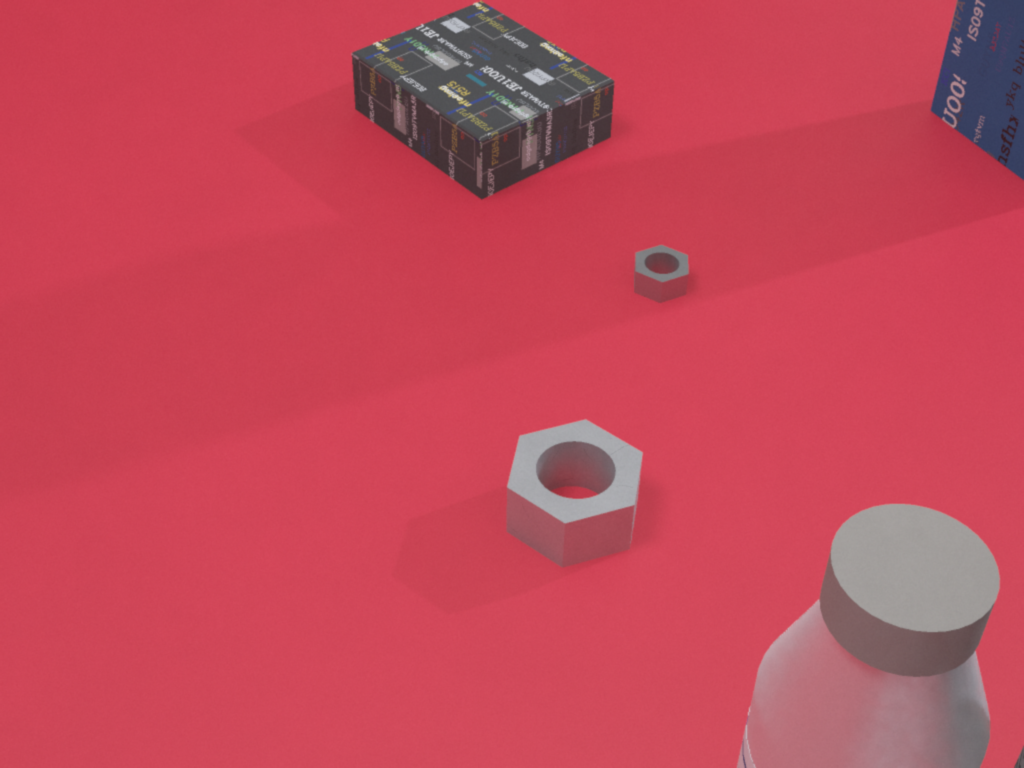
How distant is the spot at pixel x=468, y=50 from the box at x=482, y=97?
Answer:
approx. 1.4 inches
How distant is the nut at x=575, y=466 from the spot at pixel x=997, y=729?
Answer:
approx. 5.7 inches
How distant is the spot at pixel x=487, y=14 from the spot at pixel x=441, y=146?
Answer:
approx. 3.2 inches
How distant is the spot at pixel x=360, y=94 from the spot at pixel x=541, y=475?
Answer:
approx. 9.1 inches
